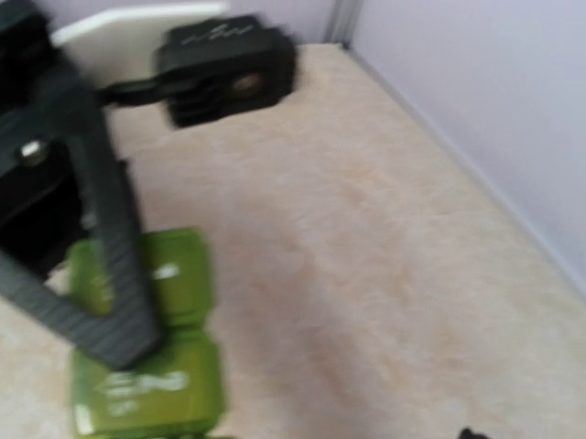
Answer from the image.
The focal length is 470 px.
What's the range from the camera to the surface at column 196, row 350? 11.8 centimetres
What's the range from the camera to the surface at column 26, row 140? 11.4 centimetres
What's the range from the camera to the surface at column 374, row 406? 34.2 centimetres
